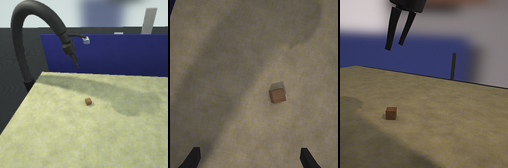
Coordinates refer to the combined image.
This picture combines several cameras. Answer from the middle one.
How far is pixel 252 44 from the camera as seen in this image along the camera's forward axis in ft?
1.317

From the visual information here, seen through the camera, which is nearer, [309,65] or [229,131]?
[229,131]

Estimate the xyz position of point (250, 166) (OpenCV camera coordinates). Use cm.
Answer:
(-1.0, 23.7, 38.5)

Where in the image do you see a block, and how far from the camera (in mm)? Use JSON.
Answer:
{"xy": [277, 95], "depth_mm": 366}

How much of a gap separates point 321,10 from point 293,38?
0.132 metres

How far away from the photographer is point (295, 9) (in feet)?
1.380

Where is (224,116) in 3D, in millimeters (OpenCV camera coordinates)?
(-84, 93, 384)

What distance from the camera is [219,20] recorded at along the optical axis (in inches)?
15.53

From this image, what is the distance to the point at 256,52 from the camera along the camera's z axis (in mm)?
402

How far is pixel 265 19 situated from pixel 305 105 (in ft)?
0.952

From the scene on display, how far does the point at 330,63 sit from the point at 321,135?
22.6 centimetres

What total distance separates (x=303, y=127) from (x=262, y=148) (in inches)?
5.42

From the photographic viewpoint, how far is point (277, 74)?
1.330 feet

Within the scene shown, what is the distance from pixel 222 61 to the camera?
0.390m

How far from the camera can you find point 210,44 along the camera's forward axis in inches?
15.30

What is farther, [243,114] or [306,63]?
[306,63]

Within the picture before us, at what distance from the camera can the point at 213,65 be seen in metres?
0.387
